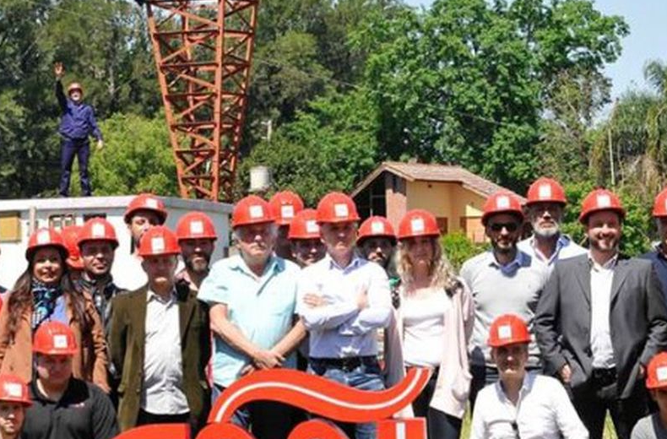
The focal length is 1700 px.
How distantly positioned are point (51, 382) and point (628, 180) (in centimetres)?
4890

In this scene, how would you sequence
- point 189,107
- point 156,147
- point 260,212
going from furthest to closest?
point 156,147 > point 189,107 > point 260,212

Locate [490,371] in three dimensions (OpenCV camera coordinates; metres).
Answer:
(1.04, 1.01, 11.23)

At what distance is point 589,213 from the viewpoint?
35.5ft

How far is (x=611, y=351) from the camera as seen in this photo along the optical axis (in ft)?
35.5

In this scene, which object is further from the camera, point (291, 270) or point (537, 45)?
point (537, 45)

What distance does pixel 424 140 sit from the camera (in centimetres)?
7322

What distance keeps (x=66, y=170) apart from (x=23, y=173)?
51791 mm

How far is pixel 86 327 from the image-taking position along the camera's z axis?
10575 millimetres

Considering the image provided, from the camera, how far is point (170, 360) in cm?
1046

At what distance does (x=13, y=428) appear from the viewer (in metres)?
9.92

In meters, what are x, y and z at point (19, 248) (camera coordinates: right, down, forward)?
(-6.04, 0.56, 32.57)

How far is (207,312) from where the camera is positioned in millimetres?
10531

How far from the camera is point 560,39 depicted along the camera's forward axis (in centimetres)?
7282

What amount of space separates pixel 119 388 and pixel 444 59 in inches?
2455

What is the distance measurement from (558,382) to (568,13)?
209 ft

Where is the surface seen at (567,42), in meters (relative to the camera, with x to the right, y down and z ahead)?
(10.02, -7.56, 73.33)

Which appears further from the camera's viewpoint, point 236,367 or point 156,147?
point 156,147

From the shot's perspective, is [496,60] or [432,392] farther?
[496,60]

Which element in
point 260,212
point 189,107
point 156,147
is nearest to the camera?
point 260,212

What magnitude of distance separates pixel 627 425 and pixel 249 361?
2592 millimetres

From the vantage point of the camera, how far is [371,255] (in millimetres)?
11652

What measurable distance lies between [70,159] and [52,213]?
4277 millimetres
